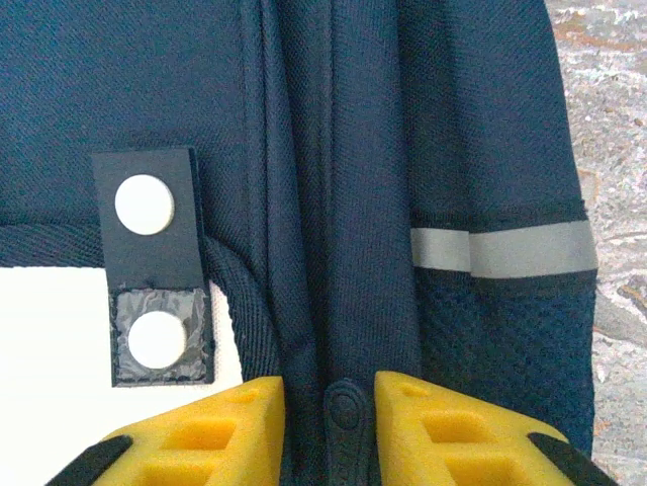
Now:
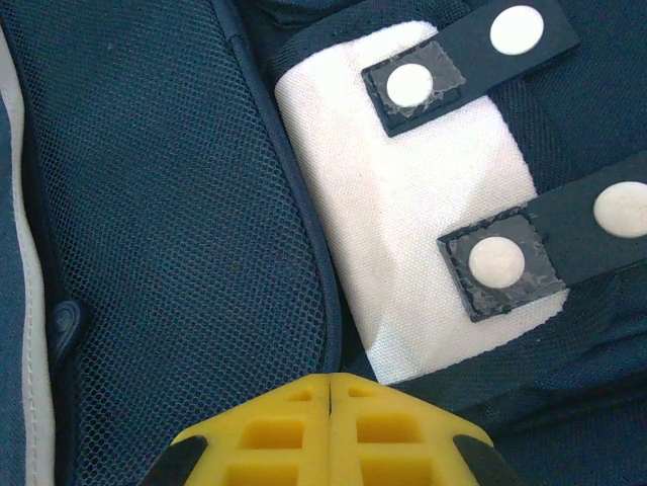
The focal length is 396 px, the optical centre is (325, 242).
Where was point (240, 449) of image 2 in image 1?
on the gripper
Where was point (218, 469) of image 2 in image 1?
on the gripper
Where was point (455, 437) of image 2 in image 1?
on the gripper
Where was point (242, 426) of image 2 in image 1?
on the gripper
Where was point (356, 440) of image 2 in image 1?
on the gripper
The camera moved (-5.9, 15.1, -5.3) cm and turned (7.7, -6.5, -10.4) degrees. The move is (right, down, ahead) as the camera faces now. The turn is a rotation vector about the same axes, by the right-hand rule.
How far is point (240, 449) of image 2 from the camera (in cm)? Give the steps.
Same point in image 1: it moves with the camera, so can't triangulate
Depth by eye ≈ 6.1 cm
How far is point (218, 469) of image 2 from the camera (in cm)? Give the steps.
Same point in image 1: it moves with the camera, so can't triangulate
Depth by eye ≈ 5.6 cm
